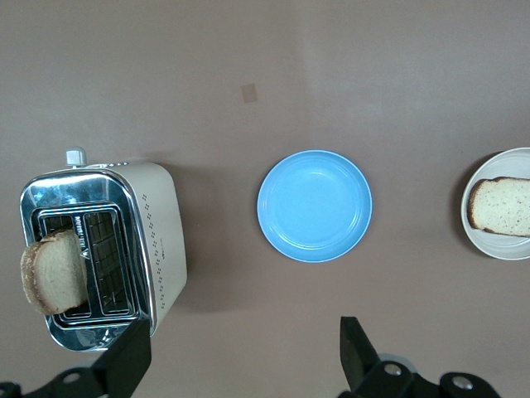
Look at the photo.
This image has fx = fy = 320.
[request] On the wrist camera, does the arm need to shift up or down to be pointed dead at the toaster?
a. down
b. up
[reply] b.
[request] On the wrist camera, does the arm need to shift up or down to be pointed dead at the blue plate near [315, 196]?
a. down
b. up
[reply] b.
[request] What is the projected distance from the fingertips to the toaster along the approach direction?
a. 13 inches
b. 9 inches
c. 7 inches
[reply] b.
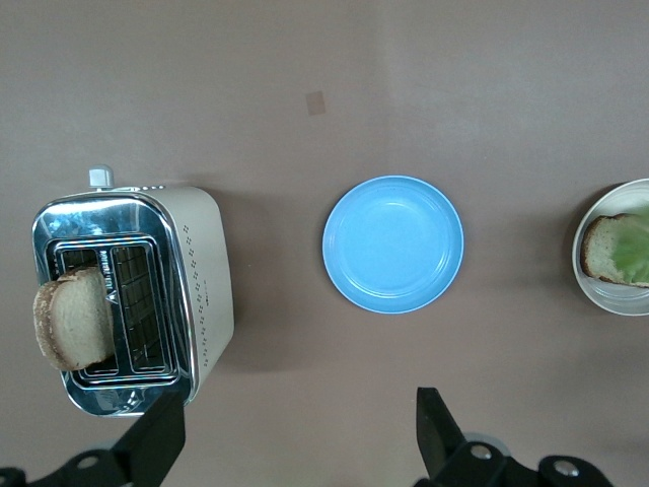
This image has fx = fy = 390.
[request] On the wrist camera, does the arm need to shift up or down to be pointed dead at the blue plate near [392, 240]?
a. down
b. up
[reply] b.
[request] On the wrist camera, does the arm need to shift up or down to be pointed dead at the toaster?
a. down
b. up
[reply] b.
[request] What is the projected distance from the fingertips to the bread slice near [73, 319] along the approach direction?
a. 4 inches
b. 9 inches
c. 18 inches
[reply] b.
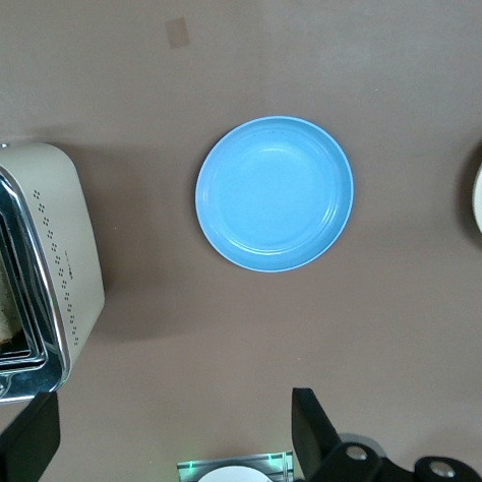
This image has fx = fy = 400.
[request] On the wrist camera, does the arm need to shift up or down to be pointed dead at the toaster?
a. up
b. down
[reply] a.
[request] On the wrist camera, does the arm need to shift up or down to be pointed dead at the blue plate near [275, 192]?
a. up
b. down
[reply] a.
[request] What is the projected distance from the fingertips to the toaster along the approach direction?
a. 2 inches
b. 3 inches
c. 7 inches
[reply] c.
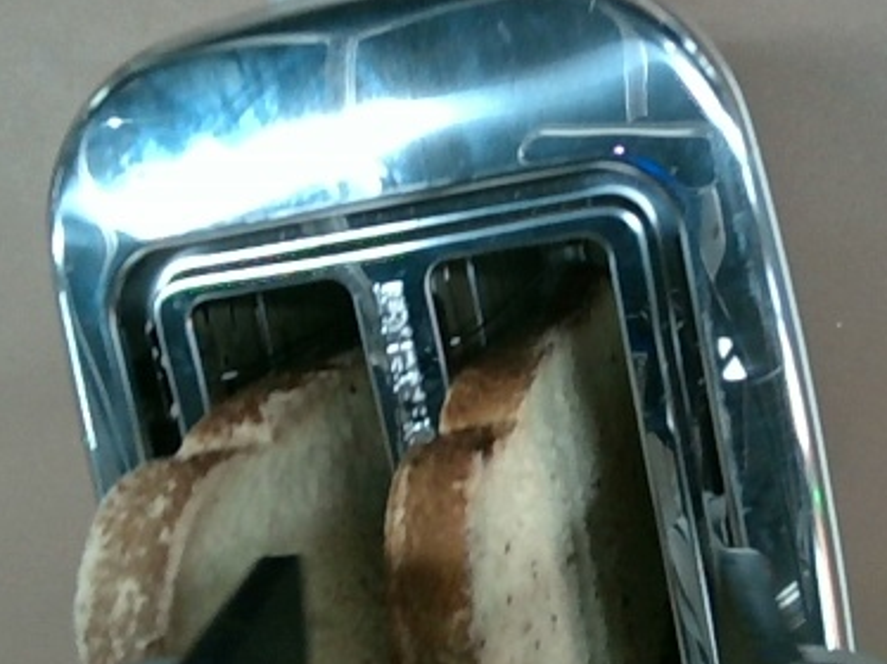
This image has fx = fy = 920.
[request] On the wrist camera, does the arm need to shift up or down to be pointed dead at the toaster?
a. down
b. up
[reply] b.
